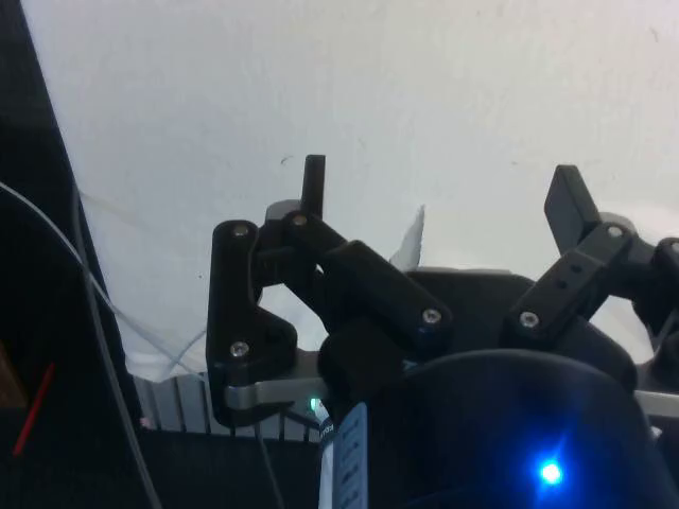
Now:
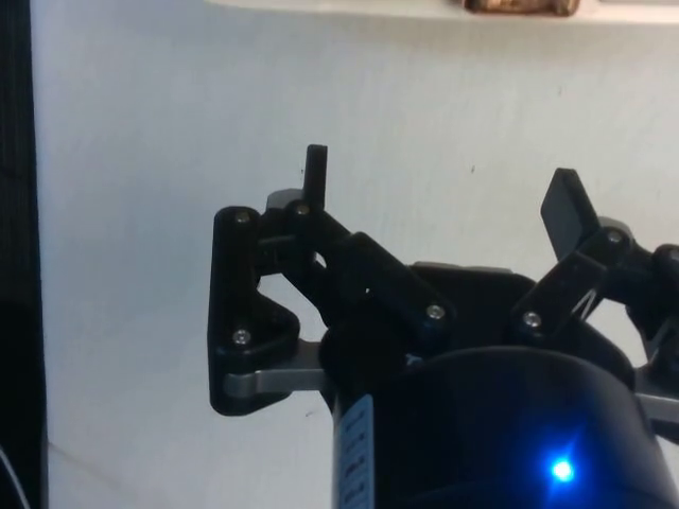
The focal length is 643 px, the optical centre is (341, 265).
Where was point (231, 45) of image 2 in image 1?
out of view
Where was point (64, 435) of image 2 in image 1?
[95, 204]
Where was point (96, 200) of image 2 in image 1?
out of view
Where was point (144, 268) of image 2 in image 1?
[117, 46]
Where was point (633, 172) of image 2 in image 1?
out of view
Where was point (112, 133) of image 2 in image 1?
out of view
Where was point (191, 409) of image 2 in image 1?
[188, 171]
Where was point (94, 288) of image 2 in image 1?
[83, 70]
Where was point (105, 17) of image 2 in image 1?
out of view
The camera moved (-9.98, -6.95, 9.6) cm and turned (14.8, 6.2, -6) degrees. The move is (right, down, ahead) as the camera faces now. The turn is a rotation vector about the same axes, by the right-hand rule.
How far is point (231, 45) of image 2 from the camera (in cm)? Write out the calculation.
In image 1: out of view, so can't triangulate
Estimated depth ~ 41.3 cm
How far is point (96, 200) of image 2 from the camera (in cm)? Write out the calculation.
In image 1: out of view, so can't triangulate
Estimated depth ~ 47.0 cm
